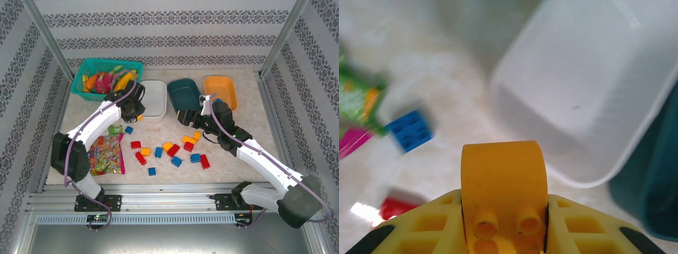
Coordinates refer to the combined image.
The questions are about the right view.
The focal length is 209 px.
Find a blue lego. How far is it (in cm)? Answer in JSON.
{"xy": [410, 130], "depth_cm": 19.3}
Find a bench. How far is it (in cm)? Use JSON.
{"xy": [455, 79], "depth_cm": 22.1}
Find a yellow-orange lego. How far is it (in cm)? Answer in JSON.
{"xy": [503, 177], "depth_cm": 7.7}
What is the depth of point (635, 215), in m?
0.246
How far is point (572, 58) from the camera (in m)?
0.257
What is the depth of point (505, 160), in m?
0.081
